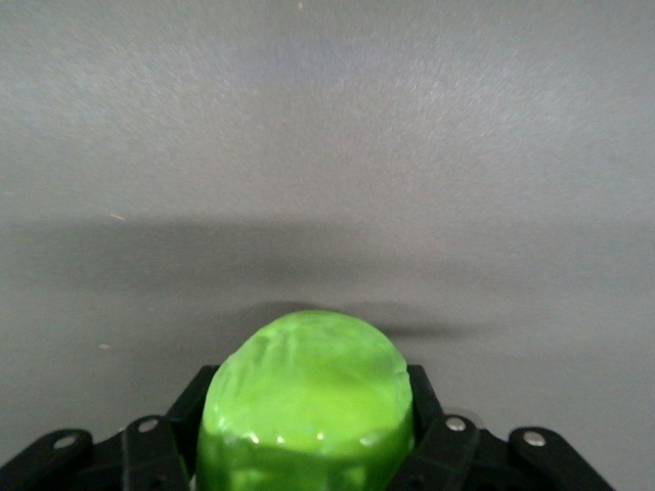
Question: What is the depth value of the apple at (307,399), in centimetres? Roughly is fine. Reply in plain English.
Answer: That's 11 cm.

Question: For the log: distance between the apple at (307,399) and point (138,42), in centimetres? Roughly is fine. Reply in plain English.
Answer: My estimate is 15 cm.

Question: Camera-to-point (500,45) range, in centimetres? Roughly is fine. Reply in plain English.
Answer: About 16 cm from the camera.

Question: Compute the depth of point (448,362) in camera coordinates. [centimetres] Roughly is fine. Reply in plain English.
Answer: Estimated at 18 cm.

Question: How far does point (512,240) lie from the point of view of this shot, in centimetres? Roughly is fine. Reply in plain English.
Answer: Roughly 17 cm.

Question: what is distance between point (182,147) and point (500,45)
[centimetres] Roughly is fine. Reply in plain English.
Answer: About 14 cm apart.

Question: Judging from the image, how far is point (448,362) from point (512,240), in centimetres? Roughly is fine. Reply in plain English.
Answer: Best guess: 6 cm.

